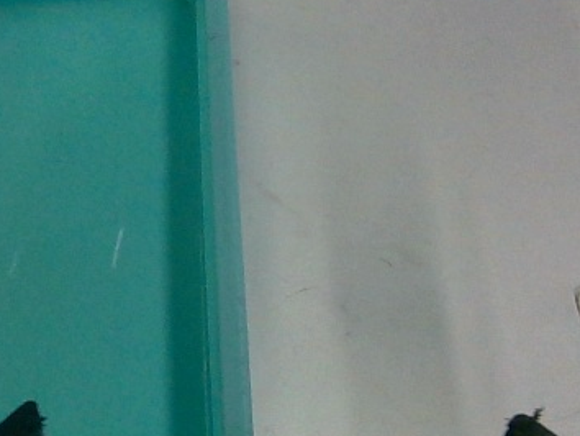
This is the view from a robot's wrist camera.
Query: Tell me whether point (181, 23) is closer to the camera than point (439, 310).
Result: Nope.
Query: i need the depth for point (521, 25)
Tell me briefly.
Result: The image puts point (521, 25) at a depth of 25.9 centimeters.
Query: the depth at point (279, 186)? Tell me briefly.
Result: Measured from the camera, point (279, 186) is 21.9 centimeters away.
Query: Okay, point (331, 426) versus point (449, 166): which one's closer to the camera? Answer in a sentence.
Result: In this photo, of point (331, 426) and point (449, 166), the one closer to the camera is point (331, 426).
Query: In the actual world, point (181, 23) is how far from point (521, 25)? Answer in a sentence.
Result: The direct distance between point (181, 23) and point (521, 25) works out to 12.5 centimeters.
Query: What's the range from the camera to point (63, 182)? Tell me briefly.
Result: Point (63, 182) has a depth from the camera of 21.2 centimeters.
